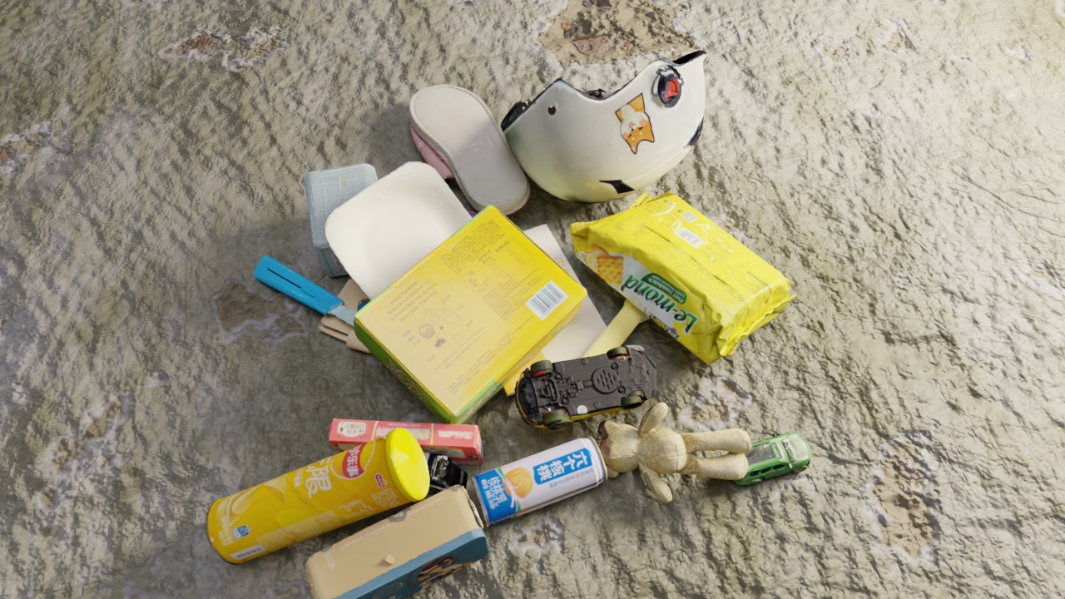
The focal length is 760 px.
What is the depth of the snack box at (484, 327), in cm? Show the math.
Endpoints: (400, 382), (539, 248)
Actual size ≈ 21.3 cm
Size in the image = √((539 - 400)² + (382 - 248)²) = 193 px
Depth = focal length · actual size / size in the image = 760 · 21.3 / 193 = 83.9 cm
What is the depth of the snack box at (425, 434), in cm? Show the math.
Endpoints: (328, 438), (482, 445)
Actual size ≈ 16.3 cm
Size in the image = √((482 - 328)² + (445 - 438)²) = 154 px
Depth = focal length · actual size / size in the image = 760 · 16.3 / 154 = 80.4 cm
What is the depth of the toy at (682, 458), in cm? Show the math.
Endpoints: (599, 446), (752, 446)
Actual size ≈ 15.9 cm
Size in the image = 752 - 599 = 153 px
Depth = focal length · actual size / size in the image = 760 · 15.9 / 153 = 79.0 cm
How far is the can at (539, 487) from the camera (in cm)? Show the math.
Endpoints: (478, 502), (602, 457)
Actual size ≈ 13.7 cm
Size in the image = √((602 - 478)² + (502 - 457)²) = 132 px
Depth = focal length · actual size / size in the image = 760 · 13.7 / 132 = 78.9 cm
